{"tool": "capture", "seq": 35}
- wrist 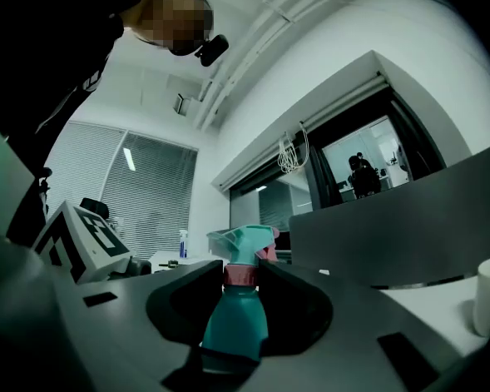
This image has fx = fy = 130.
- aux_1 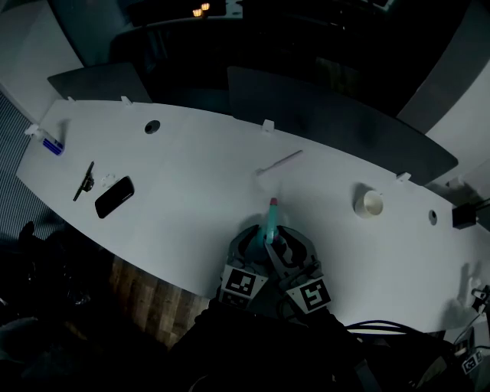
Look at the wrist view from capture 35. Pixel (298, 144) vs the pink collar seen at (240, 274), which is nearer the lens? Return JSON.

{"estimate": "pink collar seen at (240, 274)"}

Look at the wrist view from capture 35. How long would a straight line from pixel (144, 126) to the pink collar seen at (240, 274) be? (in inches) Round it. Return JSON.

{"estimate_in": 91}

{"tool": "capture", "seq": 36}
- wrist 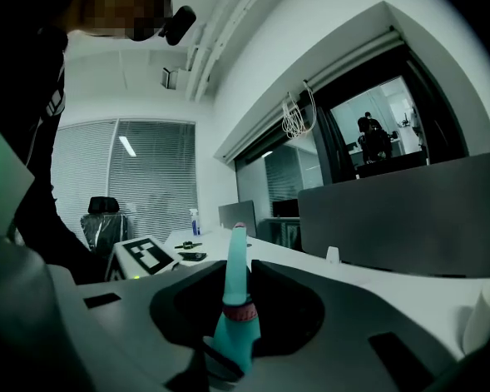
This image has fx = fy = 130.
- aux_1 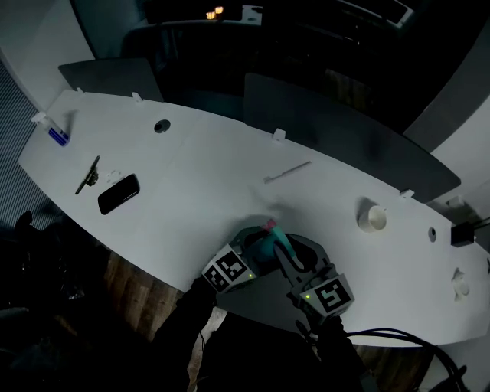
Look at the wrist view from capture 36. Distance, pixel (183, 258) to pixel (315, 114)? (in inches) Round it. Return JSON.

{"estimate_in": 44}

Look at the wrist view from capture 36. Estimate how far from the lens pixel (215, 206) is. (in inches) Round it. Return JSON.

{"estimate_in": 67}

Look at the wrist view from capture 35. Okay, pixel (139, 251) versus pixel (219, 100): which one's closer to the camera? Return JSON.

{"estimate": "pixel (139, 251)"}

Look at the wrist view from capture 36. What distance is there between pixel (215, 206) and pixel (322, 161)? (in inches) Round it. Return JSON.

{"estimate_in": 54}

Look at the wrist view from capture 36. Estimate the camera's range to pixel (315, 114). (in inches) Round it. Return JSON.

{"estimate_in": 27}

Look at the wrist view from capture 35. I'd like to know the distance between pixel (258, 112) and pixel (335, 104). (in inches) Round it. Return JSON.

{"estimate_in": 28}

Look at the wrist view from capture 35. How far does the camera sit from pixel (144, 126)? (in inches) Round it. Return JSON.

{"estimate_in": 58}

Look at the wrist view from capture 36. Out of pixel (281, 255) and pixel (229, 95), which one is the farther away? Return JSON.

{"estimate": "pixel (229, 95)"}

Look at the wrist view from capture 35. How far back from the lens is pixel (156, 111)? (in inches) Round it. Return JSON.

{"estimate_in": 64}

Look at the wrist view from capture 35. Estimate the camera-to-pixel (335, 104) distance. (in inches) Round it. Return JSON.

{"estimate_in": 25}

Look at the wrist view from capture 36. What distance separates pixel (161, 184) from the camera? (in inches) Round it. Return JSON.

{"estimate_in": 55}

